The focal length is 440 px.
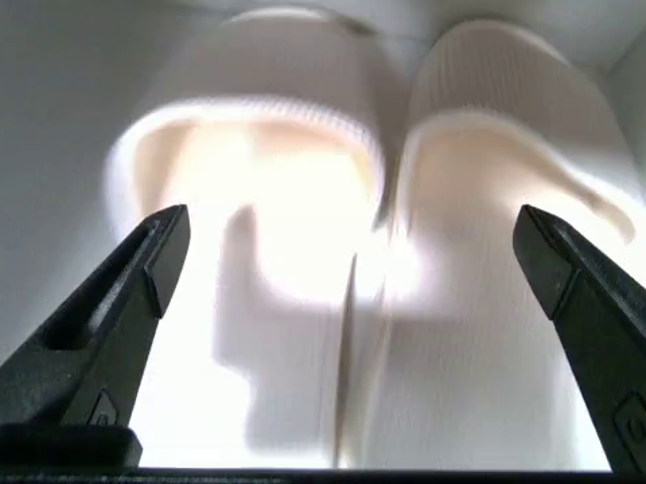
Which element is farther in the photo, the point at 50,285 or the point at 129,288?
the point at 50,285

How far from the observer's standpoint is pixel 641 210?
0.184m

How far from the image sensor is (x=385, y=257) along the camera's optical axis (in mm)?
182

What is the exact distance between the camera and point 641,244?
0.609 feet

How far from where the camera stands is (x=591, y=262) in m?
0.099

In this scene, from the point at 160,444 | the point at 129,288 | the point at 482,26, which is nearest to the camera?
the point at 129,288

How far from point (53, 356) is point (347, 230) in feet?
0.412

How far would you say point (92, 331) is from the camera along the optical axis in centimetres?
8.6

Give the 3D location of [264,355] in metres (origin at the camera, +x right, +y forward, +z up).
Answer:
(-0.022, 0.163, -0.042)

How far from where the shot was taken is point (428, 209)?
0.184 metres

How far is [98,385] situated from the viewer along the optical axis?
7.9cm

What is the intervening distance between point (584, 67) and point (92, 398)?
0.852 feet

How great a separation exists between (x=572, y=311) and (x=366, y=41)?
184 mm

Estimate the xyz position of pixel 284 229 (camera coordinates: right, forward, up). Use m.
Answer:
(-0.016, 0.182, 0.005)

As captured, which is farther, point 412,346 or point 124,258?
point 412,346

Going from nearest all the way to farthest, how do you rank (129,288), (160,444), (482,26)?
(129,288) < (160,444) < (482,26)

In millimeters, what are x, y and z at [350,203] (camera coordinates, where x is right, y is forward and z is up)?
(12, 187, 16)

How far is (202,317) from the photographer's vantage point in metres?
0.165

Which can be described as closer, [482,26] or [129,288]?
[129,288]

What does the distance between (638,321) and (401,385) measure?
9.1 cm

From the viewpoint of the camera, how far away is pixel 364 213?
0.615 ft

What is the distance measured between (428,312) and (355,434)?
0.054 metres
